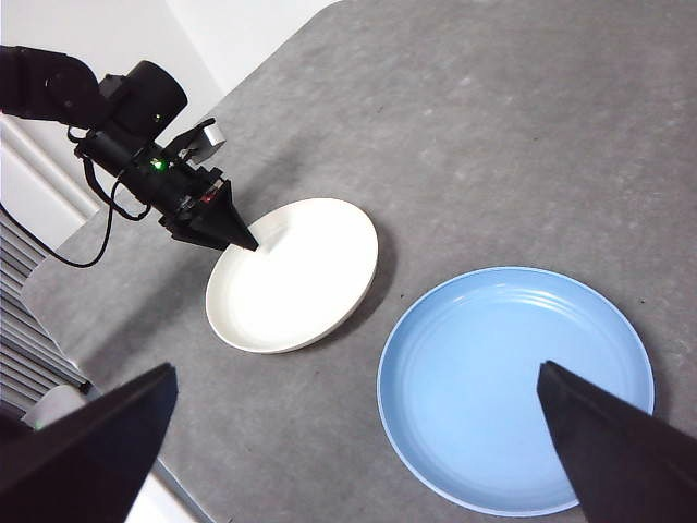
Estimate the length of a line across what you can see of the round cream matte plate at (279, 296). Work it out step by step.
True size ≈ 19.7 cm
Opposite edges: (226, 341), (362, 211)
Apparent size = √((362 − 226)² + (341 − 211)²) = 188 px
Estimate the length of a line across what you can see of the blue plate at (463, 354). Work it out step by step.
True size ≈ 19.4 cm
Opposite edges: (428, 485), (588, 288)
Apparent size = √((588 − 428)² + (485 − 288)²) = 254 px
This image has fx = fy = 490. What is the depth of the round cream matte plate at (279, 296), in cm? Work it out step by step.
Distance = focal length × true size / apparent size = 490 × 19.7 / 188 = 51.3 cm
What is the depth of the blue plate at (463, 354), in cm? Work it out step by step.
Distance = focal length × true size / apparent size = 490 × 19.4 / 254 = 37.4 cm
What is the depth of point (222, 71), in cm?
147.1
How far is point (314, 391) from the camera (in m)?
0.448
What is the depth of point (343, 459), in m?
0.401
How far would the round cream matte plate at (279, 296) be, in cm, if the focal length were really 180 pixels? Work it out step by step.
Distance = focal length × true size / apparent size = 180 × 19.7 / 188 = 18.9 cm
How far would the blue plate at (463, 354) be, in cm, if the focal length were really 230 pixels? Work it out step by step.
Distance = focal length × true size / apparent size = 230 × 19.4 / 254 = 17.6 cm
